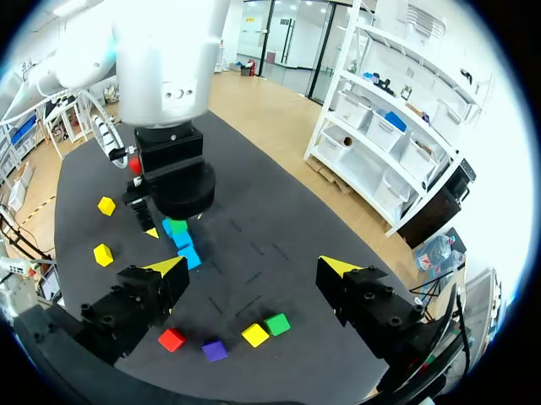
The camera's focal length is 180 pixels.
Point <150, 199>: less than 6.7 in from camera? Yes or no?

no

Judging from the image, how far is point <308, 104> from point <155, 110>? Answer in inches.

127.2 in

Tell me how far into the scene point <368, 213> sits, measured from the camera. Answer in inches.

55.5 in

Which has the larger distance to the camera, point <312, 234> or point <155, 110>?

point <312, 234>

I'd like the distance from the camera to point <267, 133>. Answer in inches.

75.0 in

Could you figure out which of point <308, 104> and point <363, 70> is farther away?

point <308, 104>

